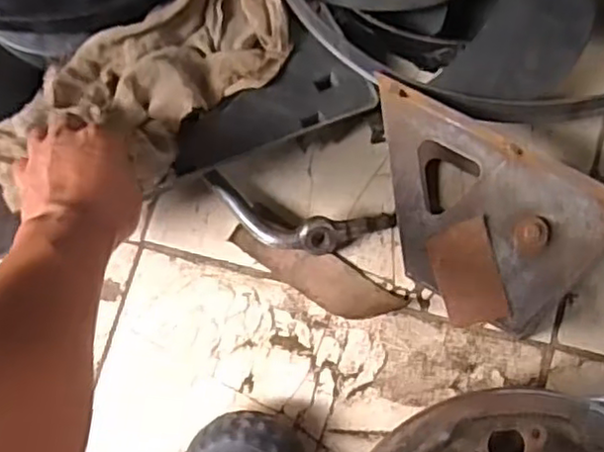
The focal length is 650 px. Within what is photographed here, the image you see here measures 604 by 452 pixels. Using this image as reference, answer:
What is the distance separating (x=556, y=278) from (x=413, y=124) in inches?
6.85

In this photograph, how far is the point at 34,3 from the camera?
2.016ft

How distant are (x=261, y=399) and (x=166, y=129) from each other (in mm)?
251

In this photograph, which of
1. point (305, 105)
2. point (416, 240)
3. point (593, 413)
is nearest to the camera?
point (593, 413)

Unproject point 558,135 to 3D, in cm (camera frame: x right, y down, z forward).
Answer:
(24.2, -8.4, 60.4)

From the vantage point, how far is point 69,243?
38.5cm

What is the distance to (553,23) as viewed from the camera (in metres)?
0.55

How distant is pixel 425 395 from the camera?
0.56 metres

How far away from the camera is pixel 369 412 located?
56.4cm

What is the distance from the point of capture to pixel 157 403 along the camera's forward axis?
0.60m

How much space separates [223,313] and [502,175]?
0.932 feet

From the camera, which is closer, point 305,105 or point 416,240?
point 416,240

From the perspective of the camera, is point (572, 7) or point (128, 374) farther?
point (128, 374)

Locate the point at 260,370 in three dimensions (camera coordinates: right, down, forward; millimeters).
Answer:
(-36, 135, 598)

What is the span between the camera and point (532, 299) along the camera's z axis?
50.6 centimetres

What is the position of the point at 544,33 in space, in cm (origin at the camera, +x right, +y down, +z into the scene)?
(20.4, -15.8, 55.1)

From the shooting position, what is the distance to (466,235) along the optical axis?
522 millimetres

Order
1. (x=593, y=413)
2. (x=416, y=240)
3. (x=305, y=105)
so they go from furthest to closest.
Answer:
(x=305, y=105) > (x=416, y=240) > (x=593, y=413)

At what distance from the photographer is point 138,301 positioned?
641 mm

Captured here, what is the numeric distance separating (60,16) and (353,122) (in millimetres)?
261

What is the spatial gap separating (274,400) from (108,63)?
333 mm

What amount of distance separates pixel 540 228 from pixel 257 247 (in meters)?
0.26

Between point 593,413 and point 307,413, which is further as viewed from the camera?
point 307,413
